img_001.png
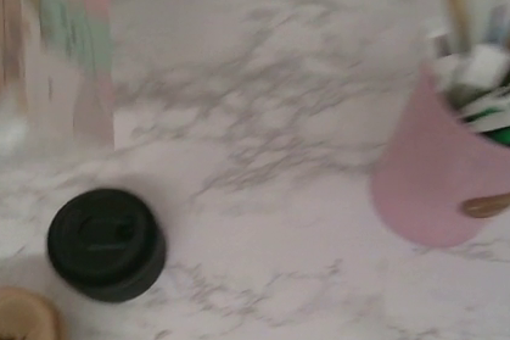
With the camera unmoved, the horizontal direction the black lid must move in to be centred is right.
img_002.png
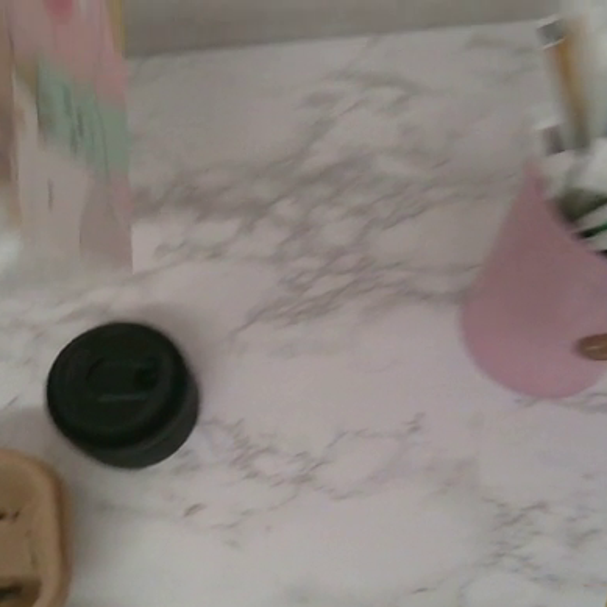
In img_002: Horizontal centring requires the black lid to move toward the right.
